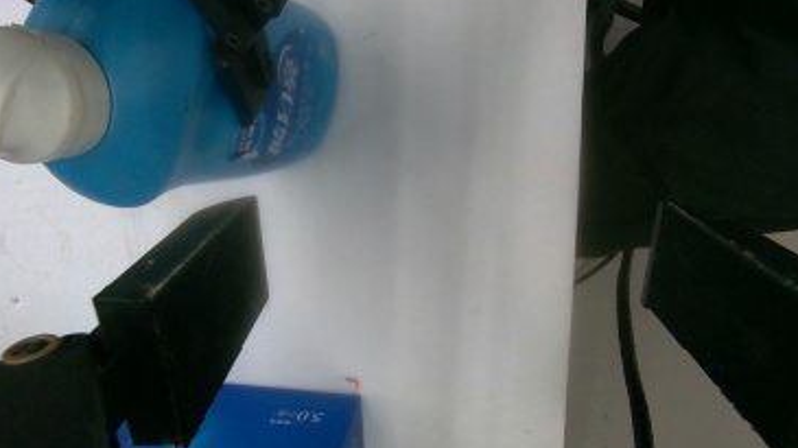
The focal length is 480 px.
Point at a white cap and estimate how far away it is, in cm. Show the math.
Position in the image: (18, 95)
Opposite edges: (27, 27), (27, 162)
Apparent size = 162 - 27 = 135 px
Real size ≈ 3.2 cm
Depth = focal length × real size / apparent size = 480 × 3.2 / 135 = 11.4 cm
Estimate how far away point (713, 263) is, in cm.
7.8
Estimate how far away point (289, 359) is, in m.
0.340
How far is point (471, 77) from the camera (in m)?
0.279
